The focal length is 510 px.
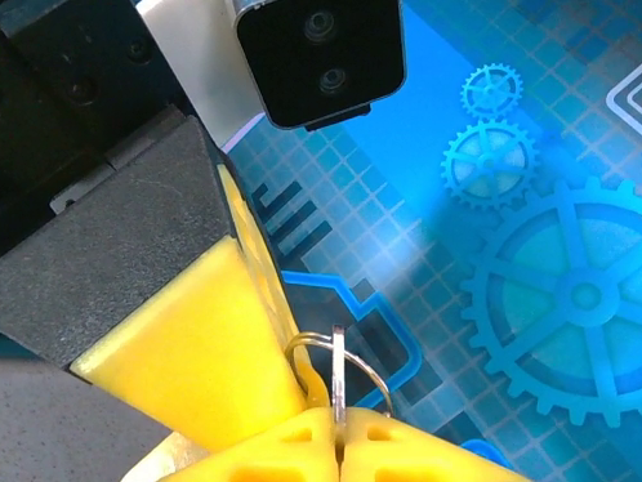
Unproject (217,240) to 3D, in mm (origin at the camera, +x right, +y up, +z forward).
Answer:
(-18, 0, 90)

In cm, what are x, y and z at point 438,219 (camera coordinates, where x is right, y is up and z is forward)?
(16.0, 2.9, 68.2)

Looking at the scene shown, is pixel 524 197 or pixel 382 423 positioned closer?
pixel 382 423

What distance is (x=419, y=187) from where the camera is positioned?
703mm

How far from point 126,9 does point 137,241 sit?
0.153 feet

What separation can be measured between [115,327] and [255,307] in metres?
0.024

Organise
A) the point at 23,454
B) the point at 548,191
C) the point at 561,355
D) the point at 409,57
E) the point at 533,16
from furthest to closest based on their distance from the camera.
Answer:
the point at 409,57 > the point at 533,16 > the point at 548,191 > the point at 561,355 > the point at 23,454

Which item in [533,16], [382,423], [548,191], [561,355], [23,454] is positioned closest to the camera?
[382,423]

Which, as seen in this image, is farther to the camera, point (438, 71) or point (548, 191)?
point (438, 71)

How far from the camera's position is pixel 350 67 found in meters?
0.142

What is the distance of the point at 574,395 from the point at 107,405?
21.27 inches

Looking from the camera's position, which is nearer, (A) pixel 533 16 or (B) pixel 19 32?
(B) pixel 19 32

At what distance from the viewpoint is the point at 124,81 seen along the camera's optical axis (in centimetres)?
10.8

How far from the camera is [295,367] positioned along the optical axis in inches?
3.91

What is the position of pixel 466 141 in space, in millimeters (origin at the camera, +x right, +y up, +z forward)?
(198, 136, 687)

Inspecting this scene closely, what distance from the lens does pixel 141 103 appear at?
0.370ft

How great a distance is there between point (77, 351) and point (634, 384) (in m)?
0.622

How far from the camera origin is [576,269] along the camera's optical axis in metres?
0.597

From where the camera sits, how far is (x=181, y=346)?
86 millimetres

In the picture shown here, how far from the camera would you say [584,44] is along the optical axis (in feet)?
2.111

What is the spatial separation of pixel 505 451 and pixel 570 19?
21.93 inches

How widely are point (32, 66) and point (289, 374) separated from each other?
0.248 feet

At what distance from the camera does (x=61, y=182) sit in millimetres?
113
